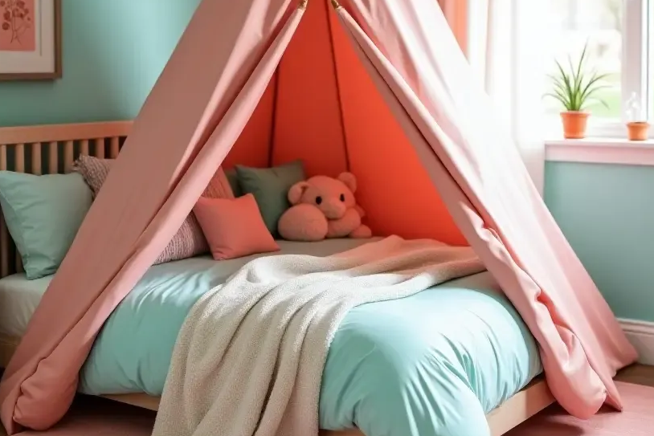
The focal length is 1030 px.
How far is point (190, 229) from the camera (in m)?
3.880
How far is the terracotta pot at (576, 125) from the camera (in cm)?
431.6
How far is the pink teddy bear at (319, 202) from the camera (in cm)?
427.3
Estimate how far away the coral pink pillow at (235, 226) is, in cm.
391.6
